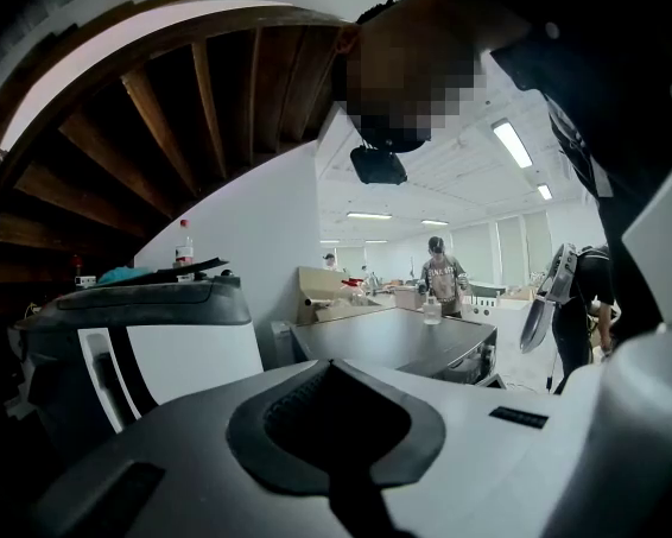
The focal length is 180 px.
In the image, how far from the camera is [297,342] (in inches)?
22.16

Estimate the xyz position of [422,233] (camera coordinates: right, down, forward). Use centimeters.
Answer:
(305.7, -126.8, 597.1)

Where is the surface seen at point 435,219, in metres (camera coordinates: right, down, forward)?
(3.025, -1.523, 4.988)

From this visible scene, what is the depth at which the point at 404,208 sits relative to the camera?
14.297 feet

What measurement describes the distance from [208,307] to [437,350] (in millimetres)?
541

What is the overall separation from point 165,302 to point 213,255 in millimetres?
1285

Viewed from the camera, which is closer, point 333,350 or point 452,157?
point 333,350

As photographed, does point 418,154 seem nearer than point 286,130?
No

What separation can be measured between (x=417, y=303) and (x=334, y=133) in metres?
4.68

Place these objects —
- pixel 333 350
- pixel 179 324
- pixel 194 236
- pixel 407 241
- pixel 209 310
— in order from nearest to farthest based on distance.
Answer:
pixel 179 324
pixel 209 310
pixel 333 350
pixel 194 236
pixel 407 241

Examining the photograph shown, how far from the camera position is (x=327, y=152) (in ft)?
5.74

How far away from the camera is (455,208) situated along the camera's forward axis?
162.66 inches

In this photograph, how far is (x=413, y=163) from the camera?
238.2 cm

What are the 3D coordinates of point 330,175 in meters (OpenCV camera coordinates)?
(-0.073, -1.390, 2.468)

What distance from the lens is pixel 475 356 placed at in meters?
0.37

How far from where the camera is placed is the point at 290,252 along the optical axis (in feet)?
5.42

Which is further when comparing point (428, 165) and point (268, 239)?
point (428, 165)

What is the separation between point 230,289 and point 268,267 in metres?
1.19

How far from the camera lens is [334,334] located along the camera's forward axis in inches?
23.84

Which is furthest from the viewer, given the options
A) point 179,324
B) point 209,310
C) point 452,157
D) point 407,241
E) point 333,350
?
point 407,241

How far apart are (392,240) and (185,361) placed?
23.048 feet

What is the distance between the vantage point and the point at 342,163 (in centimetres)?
240.0

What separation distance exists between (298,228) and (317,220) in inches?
9.02
